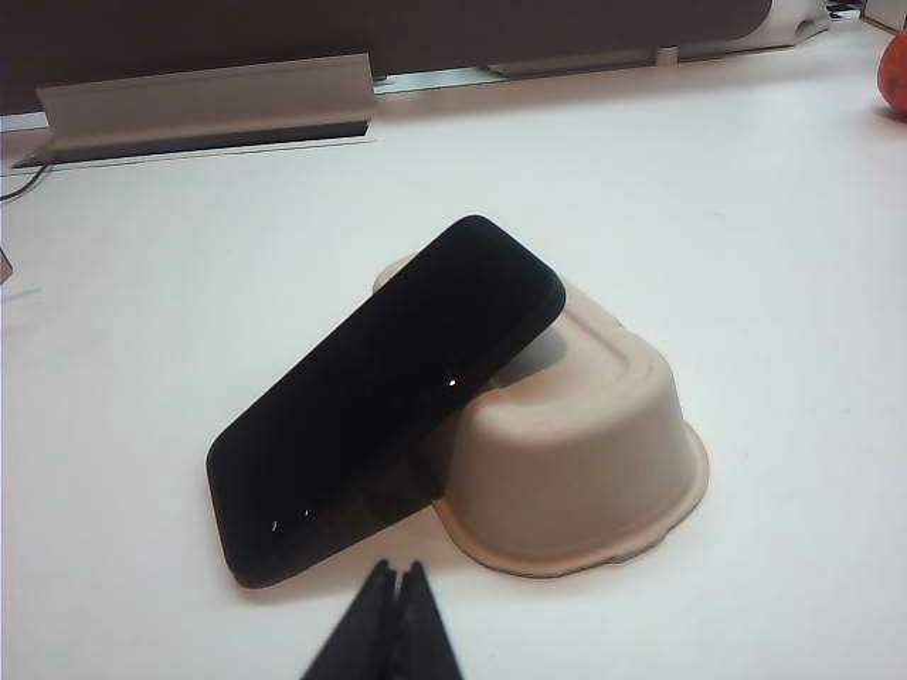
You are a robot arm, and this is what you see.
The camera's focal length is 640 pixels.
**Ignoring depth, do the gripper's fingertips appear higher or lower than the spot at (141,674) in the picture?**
higher

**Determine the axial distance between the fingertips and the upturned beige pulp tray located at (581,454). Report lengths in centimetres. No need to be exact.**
11

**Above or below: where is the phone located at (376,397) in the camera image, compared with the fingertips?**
above

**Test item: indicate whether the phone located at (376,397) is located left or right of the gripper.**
left

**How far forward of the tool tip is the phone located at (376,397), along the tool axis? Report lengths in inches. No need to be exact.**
5

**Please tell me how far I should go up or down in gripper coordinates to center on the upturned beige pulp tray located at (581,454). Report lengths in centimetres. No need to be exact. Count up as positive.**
-7

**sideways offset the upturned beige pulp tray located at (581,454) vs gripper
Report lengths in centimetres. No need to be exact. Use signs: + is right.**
5

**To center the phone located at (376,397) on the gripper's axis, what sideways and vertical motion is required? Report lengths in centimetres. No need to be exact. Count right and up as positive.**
(-3, -7)

